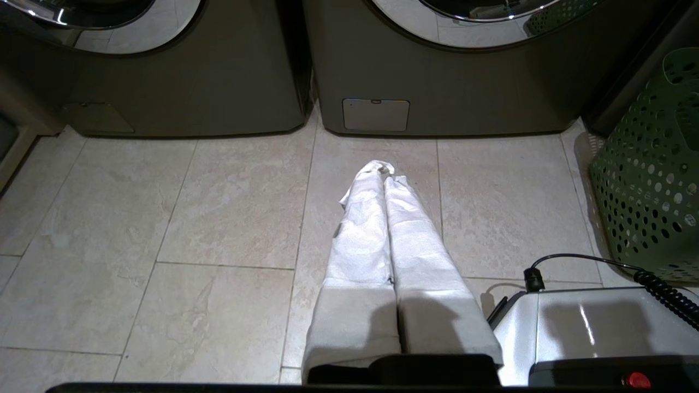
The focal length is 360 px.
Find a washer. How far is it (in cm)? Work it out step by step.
Location: (435, 67)
Edge pixels: (314, 67), (616, 67)
Size in pixels = 616 - 314 = 302 px
True size ≈ 66.6 cm
Depth = focal length · true size / size in pixels = 360 · 66.6 / 302 = 79.4 cm
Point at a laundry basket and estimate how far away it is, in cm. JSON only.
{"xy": [644, 168], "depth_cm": 65.3}
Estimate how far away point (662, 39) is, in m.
0.704
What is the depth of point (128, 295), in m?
0.775
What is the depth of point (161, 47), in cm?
73.1
